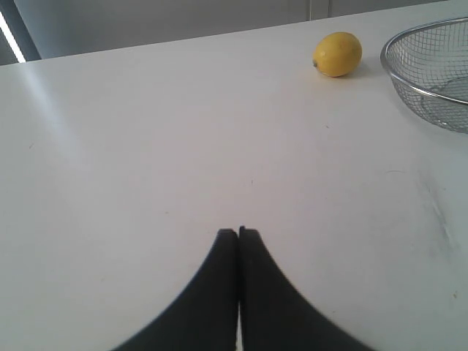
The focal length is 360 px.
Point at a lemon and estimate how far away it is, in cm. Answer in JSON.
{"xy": [338, 53], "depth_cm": 46.2}
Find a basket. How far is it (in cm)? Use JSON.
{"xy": [425, 58], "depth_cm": 43.7}
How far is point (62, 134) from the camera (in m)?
0.467
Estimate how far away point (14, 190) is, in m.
0.390
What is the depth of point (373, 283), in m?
0.261
